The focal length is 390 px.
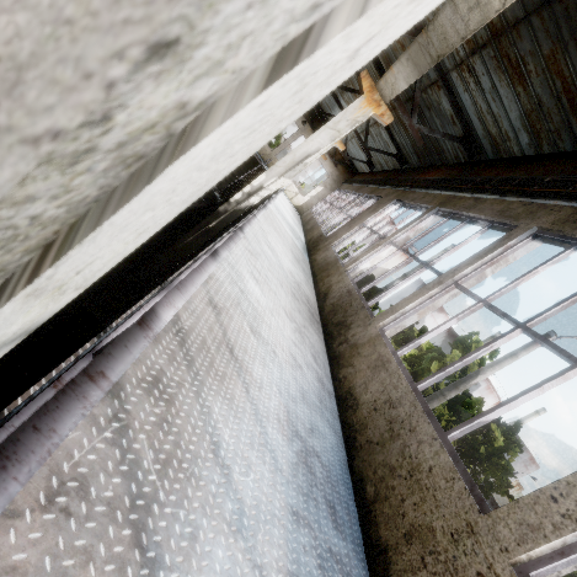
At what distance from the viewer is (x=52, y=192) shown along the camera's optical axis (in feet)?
1.21

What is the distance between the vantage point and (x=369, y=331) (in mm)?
6158

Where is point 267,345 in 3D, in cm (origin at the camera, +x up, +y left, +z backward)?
(-59, 21, -391)

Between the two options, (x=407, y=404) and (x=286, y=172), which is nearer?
(x=407, y=404)

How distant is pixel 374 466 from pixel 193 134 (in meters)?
3.78

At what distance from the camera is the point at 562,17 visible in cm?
616

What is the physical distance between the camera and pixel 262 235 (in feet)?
26.5

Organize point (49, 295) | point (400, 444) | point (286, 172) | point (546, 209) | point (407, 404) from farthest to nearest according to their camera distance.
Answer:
point (286, 172), point (546, 209), point (407, 404), point (400, 444), point (49, 295)

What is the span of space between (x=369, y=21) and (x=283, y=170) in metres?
9.84

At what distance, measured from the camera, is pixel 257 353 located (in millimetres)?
3500

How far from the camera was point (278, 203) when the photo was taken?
18.1 metres

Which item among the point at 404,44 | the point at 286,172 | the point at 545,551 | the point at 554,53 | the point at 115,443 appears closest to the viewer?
the point at 115,443

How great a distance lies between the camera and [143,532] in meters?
1.30

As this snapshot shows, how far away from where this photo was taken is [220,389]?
247 cm

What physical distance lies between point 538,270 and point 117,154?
220 inches

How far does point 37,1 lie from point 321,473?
3304 millimetres

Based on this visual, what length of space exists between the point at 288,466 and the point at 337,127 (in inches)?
343

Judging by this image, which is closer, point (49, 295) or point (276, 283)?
point (49, 295)

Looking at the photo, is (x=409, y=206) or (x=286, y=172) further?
(x=409, y=206)

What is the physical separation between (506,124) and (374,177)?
13576mm

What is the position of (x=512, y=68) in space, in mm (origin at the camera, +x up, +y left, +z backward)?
(3989, -4117, -7793)

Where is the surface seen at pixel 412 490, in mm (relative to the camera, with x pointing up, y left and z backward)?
(-1667, -1021, -3088)

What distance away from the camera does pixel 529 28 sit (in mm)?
6879
